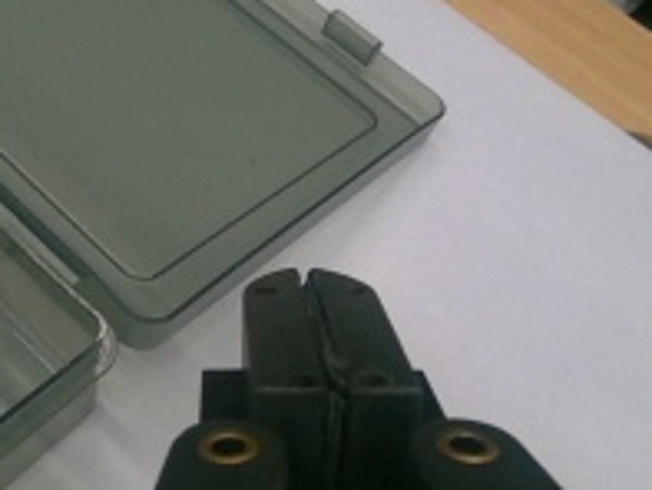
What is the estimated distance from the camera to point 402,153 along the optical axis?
0.760 ft

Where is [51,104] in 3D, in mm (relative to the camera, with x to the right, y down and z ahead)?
(-80, -41, 205)

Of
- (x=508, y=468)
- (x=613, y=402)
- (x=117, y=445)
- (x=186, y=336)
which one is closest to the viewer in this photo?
(x=508, y=468)

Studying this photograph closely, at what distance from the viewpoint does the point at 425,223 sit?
222mm

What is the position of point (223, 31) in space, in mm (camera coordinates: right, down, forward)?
(-34, -71, 240)

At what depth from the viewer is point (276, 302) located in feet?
0.33

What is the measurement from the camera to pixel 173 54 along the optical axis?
0.750 feet

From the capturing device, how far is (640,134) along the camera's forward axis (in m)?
0.30

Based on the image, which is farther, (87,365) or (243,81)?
(243,81)

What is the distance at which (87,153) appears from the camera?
0.651 ft

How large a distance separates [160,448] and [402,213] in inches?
4.01

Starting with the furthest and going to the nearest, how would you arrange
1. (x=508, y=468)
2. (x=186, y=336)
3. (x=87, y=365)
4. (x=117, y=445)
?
(x=186, y=336) → (x=117, y=445) → (x=87, y=365) → (x=508, y=468)

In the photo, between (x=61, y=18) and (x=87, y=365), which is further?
(x=61, y=18)

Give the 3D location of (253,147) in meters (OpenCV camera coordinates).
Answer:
(-0.022, -0.029, 0.217)

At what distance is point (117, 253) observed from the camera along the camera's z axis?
0.18m

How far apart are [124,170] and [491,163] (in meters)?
0.12

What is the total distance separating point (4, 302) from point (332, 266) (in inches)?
3.46

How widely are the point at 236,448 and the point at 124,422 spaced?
0.330ft

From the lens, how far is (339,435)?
80 millimetres

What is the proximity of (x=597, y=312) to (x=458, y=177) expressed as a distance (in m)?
0.06

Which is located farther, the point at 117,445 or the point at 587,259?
the point at 587,259

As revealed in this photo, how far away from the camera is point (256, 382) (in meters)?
0.08

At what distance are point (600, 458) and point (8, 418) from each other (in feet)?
0.49
